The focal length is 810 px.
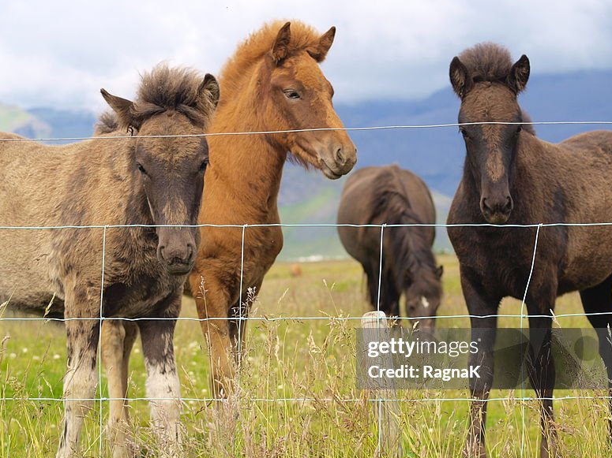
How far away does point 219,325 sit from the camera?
5.59 meters

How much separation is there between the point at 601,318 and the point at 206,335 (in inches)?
136

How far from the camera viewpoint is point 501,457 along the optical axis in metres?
3.58

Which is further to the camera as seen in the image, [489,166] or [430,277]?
[430,277]

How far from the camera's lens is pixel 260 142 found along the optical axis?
5979mm

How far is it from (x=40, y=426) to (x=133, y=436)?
0.52 meters

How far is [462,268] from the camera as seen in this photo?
5.56 metres

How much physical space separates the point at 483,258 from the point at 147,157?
90.7 inches

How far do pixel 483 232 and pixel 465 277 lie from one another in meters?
0.36

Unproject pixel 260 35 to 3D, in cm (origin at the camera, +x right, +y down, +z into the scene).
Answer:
(-35, -150, 634)

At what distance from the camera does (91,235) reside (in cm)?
493

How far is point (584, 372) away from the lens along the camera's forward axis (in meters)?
4.17

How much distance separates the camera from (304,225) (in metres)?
4.79

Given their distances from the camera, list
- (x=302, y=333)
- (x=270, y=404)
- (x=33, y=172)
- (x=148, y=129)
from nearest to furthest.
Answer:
1. (x=270, y=404)
2. (x=148, y=129)
3. (x=33, y=172)
4. (x=302, y=333)

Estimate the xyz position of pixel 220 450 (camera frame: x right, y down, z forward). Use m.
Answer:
(-0.37, 0.97, 3.51)

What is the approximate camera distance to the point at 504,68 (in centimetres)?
557

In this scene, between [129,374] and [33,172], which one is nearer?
[33,172]

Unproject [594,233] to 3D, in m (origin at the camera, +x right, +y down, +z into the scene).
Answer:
(2.08, 0.04, 5.95)

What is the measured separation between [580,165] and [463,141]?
113cm

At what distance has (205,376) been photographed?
27.5 feet

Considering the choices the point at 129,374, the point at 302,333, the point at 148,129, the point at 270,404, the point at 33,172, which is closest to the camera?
the point at 270,404

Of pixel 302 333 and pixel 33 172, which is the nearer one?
pixel 33 172

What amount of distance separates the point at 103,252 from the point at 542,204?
295 centimetres
